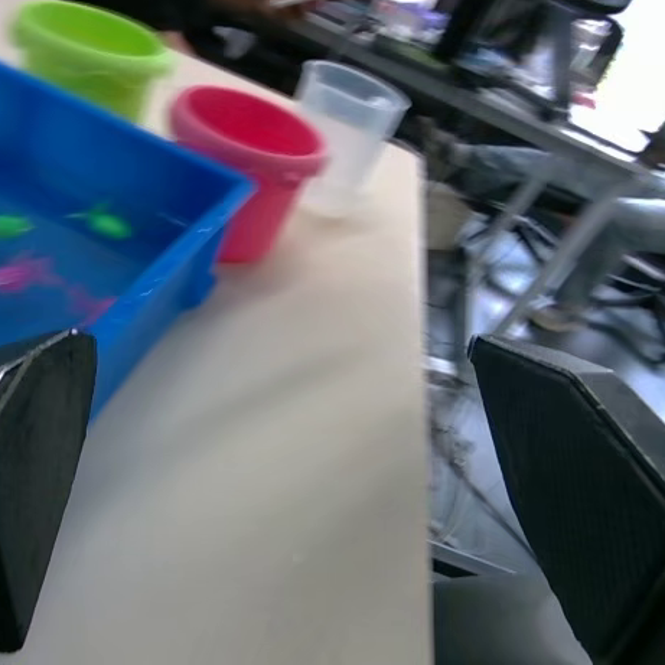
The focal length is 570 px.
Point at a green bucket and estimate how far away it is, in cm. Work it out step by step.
Position in the image: (94, 52)
Opposite edges: (16, 15), (154, 81)
Size in the image = sqrt((154 - 16)^2 + (81 - 15)^2) = 153 px
Actual size: about 9.9 cm
Distance from the camera = focal length * actual size / size in the image = 570 * 9.9 / 153 = 36.9 cm
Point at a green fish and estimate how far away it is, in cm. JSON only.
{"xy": [104, 224], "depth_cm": 34.1}
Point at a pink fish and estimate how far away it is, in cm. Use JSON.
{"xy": [28, 271], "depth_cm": 28.5}
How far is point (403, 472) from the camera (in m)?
0.281
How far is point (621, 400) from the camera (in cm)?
6.7
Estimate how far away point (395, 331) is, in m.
0.385
